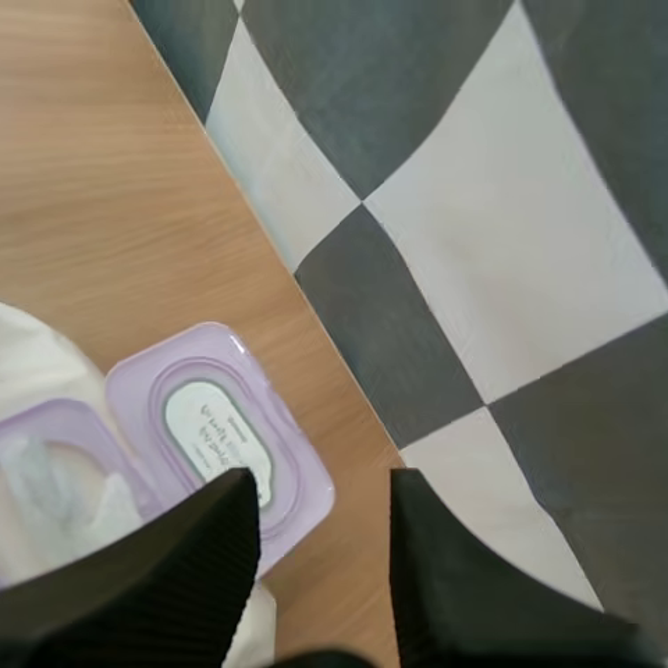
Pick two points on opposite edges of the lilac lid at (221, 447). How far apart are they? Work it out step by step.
Physical size ~ 7.3 cm
Endpoints: (156, 490), (286, 406)
Size in the image = sqrt((286 - 156)**2 + (490 - 406)**2) = 155 px
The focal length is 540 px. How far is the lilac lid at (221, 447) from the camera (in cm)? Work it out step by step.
Distance from the camera = focal length * physical size / size in the image = 540 * 7.3 / 155 = 25.4 cm
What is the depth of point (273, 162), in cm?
39.1
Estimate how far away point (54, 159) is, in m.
0.34
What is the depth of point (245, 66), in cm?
37.9
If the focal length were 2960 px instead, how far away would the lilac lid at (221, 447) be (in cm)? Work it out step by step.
Distance from the camera = focal length * physical size / size in the image = 2960 * 7.3 / 155 = 139.4 cm
